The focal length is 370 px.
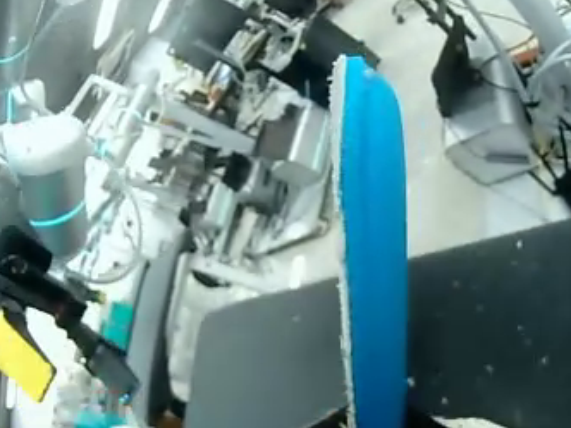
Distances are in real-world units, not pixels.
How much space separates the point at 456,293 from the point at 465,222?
3.273ft

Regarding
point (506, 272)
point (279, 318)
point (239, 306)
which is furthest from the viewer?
point (239, 306)

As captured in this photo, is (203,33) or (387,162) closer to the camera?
(387,162)

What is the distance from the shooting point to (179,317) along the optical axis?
1.171m

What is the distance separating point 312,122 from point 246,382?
173.1 centimetres

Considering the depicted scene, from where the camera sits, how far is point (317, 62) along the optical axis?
1888 mm

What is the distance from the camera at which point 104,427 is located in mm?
1456

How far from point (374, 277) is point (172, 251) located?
51.98 inches

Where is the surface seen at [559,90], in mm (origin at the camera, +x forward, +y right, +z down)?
(706, 667, -361)

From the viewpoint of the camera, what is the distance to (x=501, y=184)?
0.912 m

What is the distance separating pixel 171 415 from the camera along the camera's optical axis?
113.4 cm

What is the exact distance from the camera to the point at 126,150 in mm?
1667

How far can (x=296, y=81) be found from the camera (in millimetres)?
2000

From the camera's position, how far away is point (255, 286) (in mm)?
1398

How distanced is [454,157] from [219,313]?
27.66 inches

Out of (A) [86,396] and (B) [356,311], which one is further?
(A) [86,396]

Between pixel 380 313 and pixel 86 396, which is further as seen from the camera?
pixel 86 396

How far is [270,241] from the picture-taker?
2.194 m

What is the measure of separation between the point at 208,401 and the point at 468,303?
446mm

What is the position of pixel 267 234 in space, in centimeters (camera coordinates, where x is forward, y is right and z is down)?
(228.6, -11.3, 12.6)

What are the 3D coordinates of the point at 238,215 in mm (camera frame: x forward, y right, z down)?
(3197, -417, 8)

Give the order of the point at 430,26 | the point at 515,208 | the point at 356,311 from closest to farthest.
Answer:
1. the point at 356,311
2. the point at 515,208
3. the point at 430,26

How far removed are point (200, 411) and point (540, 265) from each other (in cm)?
54.0
